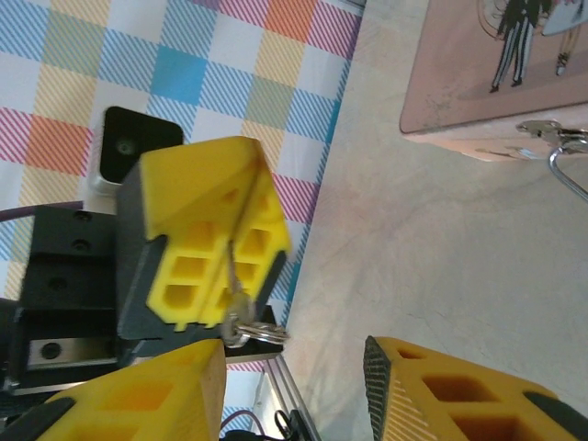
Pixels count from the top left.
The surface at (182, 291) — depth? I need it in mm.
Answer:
Looks like 120 mm.
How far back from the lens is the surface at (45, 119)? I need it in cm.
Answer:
Approximately 61.8 cm.
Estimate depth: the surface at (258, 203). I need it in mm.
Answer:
Maybe 111 mm.
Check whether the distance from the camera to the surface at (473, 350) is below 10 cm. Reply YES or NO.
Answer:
NO
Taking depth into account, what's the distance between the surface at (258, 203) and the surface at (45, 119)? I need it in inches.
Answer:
They're about 26.6 in apart.
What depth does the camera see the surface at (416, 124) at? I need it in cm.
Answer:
It's 27.4 cm away.
